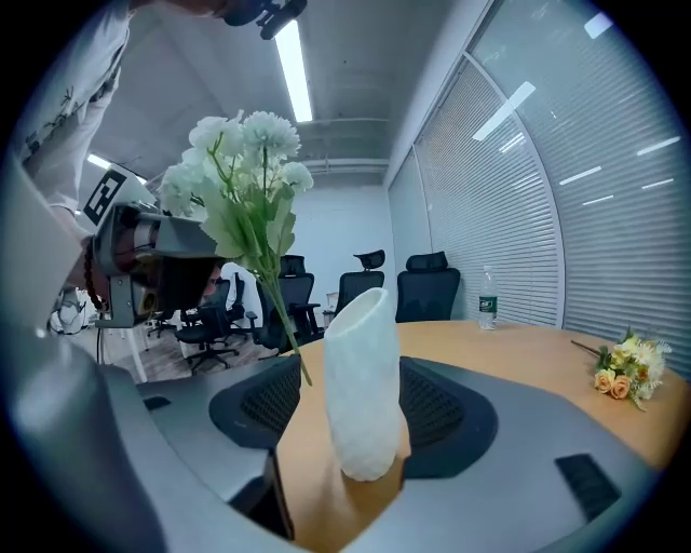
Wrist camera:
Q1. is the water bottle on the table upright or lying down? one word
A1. Upright

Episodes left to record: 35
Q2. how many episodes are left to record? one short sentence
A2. There are 35 episodes left to record.

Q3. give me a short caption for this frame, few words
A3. White flowers held near a white vase

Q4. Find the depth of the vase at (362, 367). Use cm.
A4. It's roughly 9.4 cm from the lens.

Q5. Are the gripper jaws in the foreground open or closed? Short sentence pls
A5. The gripper jaws are open.

